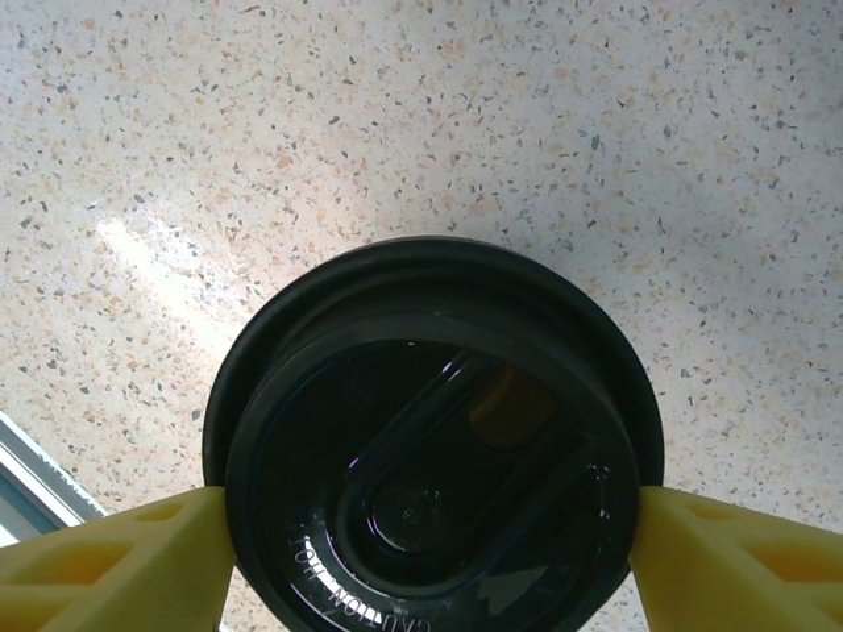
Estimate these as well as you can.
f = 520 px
Are you pointing at the black lid at column 435, row 428 closely enough that the miss is under 2 in? Format: JSON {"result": true}
